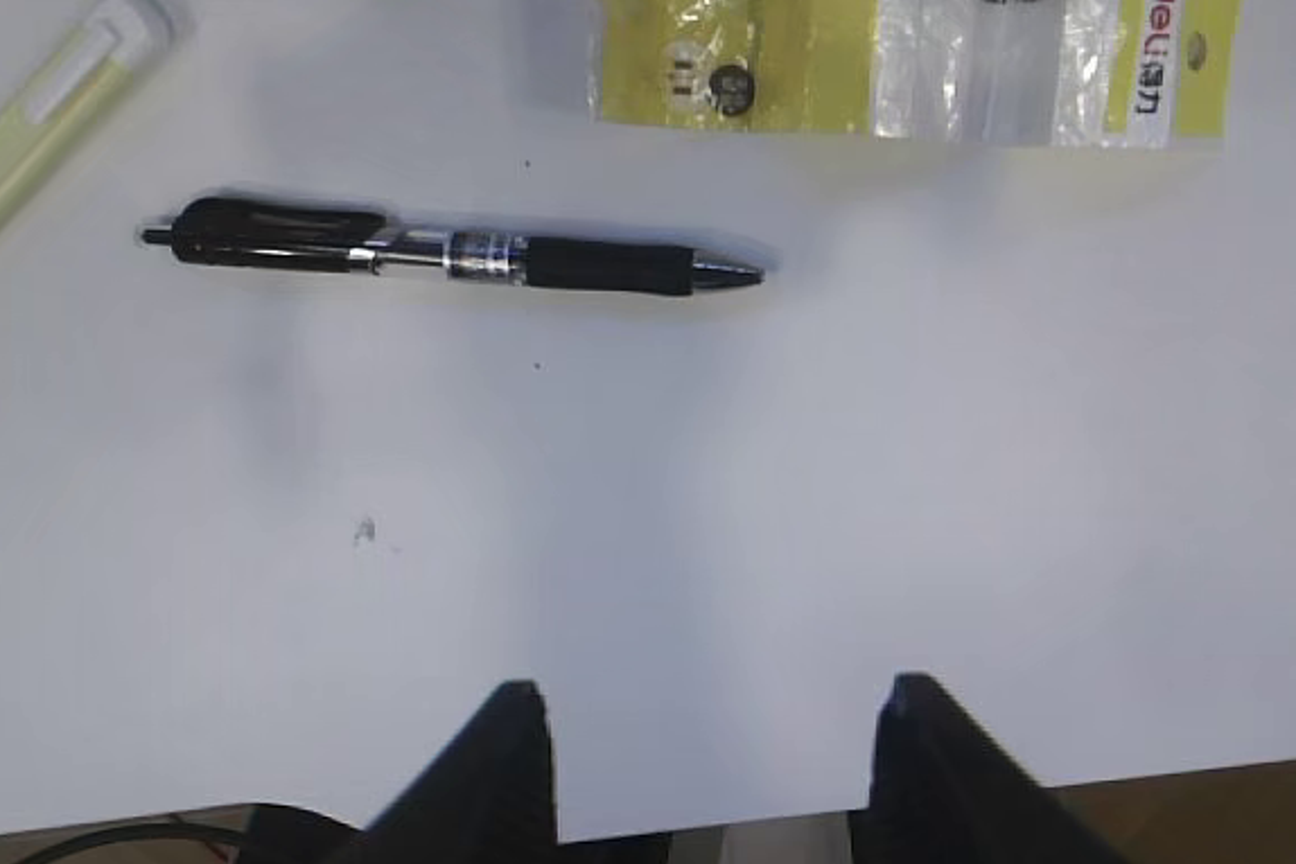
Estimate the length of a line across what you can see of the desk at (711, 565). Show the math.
Real size ~ 17.6 cm
Opposite edges: (711, 136), (711, 822)
Size in the image = 822 - 136 = 686 px
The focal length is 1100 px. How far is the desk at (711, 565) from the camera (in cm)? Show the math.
Distance = focal length * real size / size in the image = 1100 * 17.6 / 686 = 28.2 cm
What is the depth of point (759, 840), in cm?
73.3
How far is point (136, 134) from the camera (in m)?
0.264
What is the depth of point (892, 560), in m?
0.273
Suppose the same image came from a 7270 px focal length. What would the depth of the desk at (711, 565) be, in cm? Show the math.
Distance = focal length * real size / size in the image = 7270 * 17.6 / 686 = 186.5 cm
